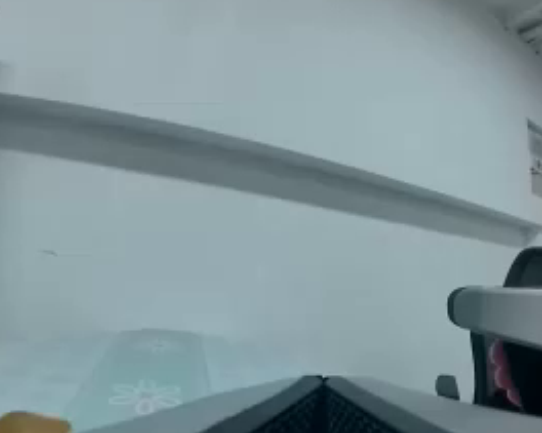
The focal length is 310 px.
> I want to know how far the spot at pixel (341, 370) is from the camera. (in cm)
126 cm
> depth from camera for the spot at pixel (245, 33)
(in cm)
117 cm
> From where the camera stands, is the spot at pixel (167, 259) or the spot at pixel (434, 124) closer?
The spot at pixel (167, 259)
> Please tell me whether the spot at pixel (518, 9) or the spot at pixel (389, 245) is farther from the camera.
The spot at pixel (518, 9)
